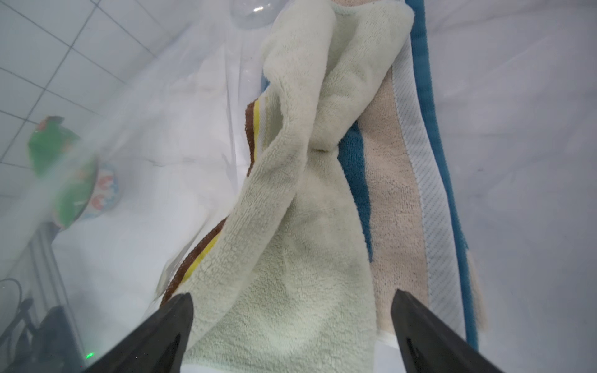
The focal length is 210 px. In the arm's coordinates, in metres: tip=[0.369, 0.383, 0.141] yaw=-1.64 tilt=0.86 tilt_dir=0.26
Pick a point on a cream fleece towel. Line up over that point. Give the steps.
Cream fleece towel: at (256, 336)
Spot straight below the gripper: (336, 284)
Gap right in the picture ≈ -0.053 m
Gap up in the picture ≈ -0.032 m
Picture right, in the arm's axes = (cos(yaw), sin(yaw)) = (cos(-1.64), sin(-1.64)) = (-0.069, -0.998)
Picture up, in the arm's axes = (-sin(yaw), cos(yaw)) = (0.998, -0.069)
Move = gap right × picture right + gap up × picture up = -0.053 × (-0.069, -0.998) + (-0.032) × (0.998, -0.069) = (-0.028, 0.055) m
Goal = tip + move = (0.369, 0.383) + (-0.028, 0.055) = (0.341, 0.438) m
Distance to move = √((-0.028)² + 0.055²) = 0.062 m
Lined up to begin with (within 0.02 m)? 0.062 ≥ 0.02, so no
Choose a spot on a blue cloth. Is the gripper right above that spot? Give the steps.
Blue cloth: at (430, 108)
Spot straight below the gripper: (336, 284)
Gap right in the picture ≈ 0.103 m
Gap up in the picture ≈ 0.151 m
Picture right, in the arm's axes = (cos(yaw), sin(yaw)) = (cos(-1.64), sin(-1.64)) = (-0.069, -0.998)
Picture up, in the arm's axes = (-sin(yaw), cos(yaw)) = (0.998, -0.069)
Move = gap right × picture right + gap up × picture up = 0.103 × (-0.069, -0.998) + 0.151 × (0.998, -0.069) = (0.144, -0.113) m
Goal = tip + move = (0.369, 0.383) + (0.144, -0.113) = (0.513, 0.270) m
Distance to move = √(0.144² + (-0.113)²) = 0.183 m
Lined up (within 0.02 m)? 0.183 ≥ 0.02, so no
